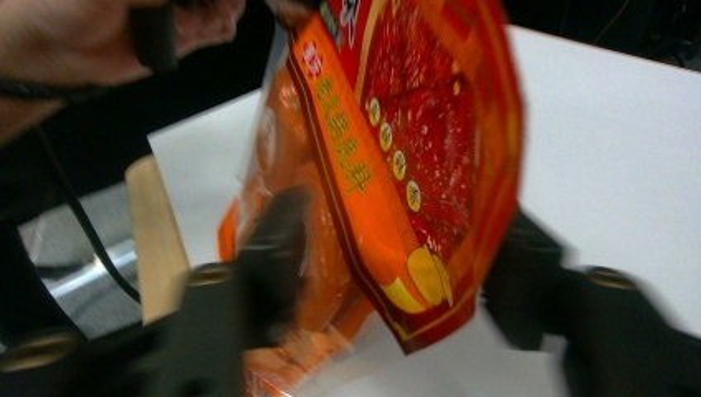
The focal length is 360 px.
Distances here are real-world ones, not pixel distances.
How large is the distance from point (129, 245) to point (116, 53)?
1205mm

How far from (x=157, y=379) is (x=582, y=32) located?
5.292 ft

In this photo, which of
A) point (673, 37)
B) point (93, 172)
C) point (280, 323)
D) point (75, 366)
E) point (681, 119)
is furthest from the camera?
point (673, 37)

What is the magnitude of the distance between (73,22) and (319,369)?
0.247 metres

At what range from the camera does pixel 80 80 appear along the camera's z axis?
0.796 feet

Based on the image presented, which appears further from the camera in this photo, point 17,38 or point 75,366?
point 17,38

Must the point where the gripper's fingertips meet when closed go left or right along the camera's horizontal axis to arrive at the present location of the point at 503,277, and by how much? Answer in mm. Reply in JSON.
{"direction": "right", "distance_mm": 24}

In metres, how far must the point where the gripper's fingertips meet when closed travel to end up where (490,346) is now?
0.145

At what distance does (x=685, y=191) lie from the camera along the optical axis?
258 millimetres

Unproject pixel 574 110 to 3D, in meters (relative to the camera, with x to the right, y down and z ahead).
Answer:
(0.219, -0.085, 0.348)

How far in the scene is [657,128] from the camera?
12.14 inches

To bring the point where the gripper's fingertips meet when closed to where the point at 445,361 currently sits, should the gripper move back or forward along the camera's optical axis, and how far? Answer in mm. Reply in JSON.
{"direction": "forward", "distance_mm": 95}

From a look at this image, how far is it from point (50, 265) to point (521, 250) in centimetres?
159.0

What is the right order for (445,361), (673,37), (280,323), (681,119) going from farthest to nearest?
1. (673,37)
2. (681,119)
3. (445,361)
4. (280,323)

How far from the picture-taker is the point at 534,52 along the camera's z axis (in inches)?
17.36

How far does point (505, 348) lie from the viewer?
0.206 meters

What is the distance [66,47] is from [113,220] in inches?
53.83

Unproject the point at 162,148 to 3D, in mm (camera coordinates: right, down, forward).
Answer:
(-231, -61, 443)

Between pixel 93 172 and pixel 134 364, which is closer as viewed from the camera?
pixel 134 364

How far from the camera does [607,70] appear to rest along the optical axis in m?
0.385

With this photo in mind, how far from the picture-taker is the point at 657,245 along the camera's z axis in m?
0.233

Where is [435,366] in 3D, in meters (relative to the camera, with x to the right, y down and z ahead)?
(0.050, 0.098, 0.207)

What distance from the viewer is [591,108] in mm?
344

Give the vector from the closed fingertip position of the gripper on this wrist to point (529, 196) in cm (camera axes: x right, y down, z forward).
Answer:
(13.4, -0.8, 17.1)

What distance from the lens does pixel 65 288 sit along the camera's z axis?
3.813 ft

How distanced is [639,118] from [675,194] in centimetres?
9.8
